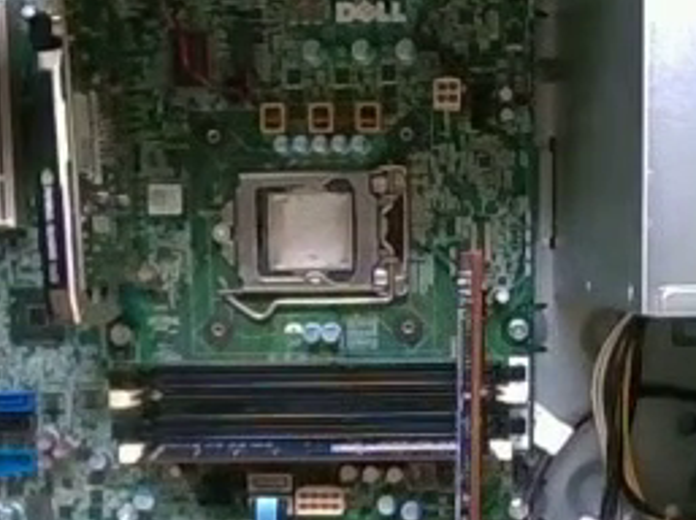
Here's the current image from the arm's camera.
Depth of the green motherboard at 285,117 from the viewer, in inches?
The green motherboard at 285,117 sits about 16.1in away.
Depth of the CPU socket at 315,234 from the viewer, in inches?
The CPU socket at 315,234 sits about 16.3in away.
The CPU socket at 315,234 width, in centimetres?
Probably around 6.9cm.
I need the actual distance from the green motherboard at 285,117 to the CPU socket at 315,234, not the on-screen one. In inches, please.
About 1.8in, straight-line.
